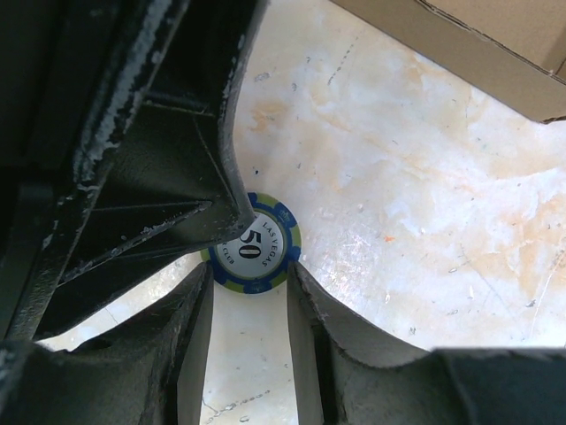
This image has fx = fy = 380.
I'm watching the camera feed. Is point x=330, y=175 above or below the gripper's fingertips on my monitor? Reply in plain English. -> In the shot, point x=330, y=175 is above the gripper's fingertips.
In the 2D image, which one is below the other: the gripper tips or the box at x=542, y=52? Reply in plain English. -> The gripper tips appear below the box at x=542, y=52 in the 2D image.
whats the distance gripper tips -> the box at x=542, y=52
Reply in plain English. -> Straight-line range from the fingertips to the box: 142 mm.
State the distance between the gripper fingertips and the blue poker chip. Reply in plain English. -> The blue poker chip sits 3 mm from the gripper's fingertips.
